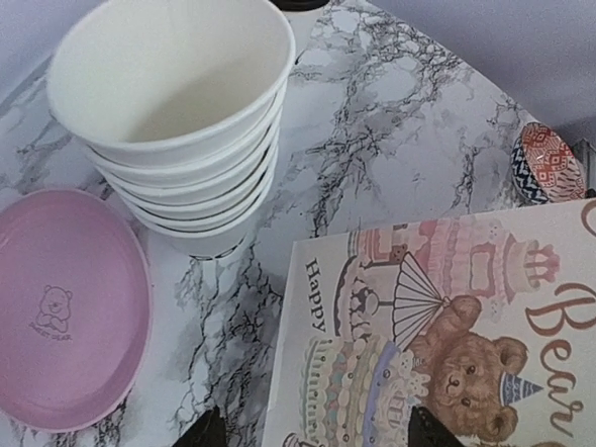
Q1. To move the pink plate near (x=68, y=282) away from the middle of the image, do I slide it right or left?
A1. Left.

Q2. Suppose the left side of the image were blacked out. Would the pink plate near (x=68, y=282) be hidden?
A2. Yes.

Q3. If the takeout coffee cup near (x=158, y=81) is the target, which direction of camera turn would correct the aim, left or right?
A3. Left.

